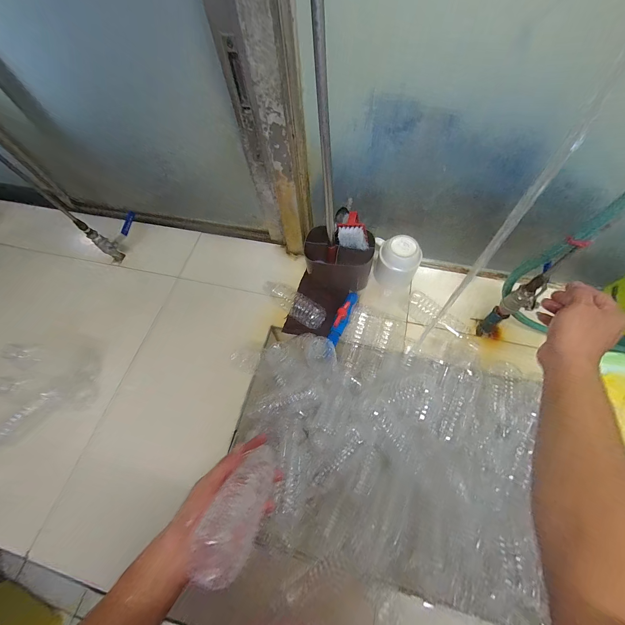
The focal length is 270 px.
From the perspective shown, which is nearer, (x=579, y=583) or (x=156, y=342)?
(x=579, y=583)

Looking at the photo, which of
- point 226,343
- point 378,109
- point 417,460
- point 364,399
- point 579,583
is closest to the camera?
point 579,583

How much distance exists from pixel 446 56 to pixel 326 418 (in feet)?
2.055

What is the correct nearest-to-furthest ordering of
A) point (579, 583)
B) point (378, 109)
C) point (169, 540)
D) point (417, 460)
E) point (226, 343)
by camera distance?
point (579, 583)
point (169, 540)
point (378, 109)
point (417, 460)
point (226, 343)

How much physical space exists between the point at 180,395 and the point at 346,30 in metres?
0.800

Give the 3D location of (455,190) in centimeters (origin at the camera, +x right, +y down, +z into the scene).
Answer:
(27.1, -23.2, 50.7)

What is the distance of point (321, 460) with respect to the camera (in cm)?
53.0

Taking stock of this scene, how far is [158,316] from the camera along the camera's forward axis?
683mm

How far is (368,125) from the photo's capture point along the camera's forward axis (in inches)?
17.43

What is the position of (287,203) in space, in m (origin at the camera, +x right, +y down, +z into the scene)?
(-0.055, -0.238, 0.585)

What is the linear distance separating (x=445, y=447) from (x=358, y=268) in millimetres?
400

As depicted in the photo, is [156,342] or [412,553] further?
[156,342]

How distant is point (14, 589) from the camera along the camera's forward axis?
1.109 m

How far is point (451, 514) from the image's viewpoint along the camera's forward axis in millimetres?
434

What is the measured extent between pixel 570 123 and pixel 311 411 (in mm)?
659

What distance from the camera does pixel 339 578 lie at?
42.9 cm

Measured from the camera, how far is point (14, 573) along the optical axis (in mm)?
1095

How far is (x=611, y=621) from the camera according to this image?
0.671 feet

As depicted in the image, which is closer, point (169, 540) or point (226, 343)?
point (169, 540)

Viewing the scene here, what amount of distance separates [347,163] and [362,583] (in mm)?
728

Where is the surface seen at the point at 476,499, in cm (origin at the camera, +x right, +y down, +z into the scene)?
(27.1, 30.9, 44.1)

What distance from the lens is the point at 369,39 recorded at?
35.8cm

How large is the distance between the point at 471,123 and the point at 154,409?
0.878m
